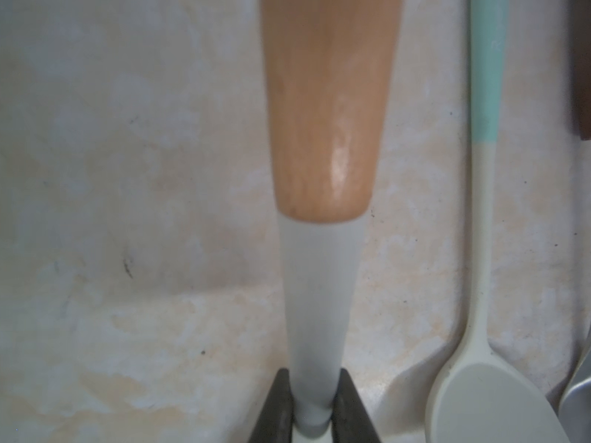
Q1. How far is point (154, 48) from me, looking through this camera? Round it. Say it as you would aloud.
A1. eleven centimetres

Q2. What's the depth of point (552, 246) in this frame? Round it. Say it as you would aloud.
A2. fifteen centimetres

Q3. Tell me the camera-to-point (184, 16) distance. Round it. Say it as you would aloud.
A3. eleven centimetres

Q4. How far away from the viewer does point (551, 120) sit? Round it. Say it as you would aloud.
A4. fifteen centimetres

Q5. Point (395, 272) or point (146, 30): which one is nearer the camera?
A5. point (146, 30)

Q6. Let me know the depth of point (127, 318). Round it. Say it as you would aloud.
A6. twelve centimetres

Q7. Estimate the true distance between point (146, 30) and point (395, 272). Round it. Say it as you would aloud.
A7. sixteen centimetres

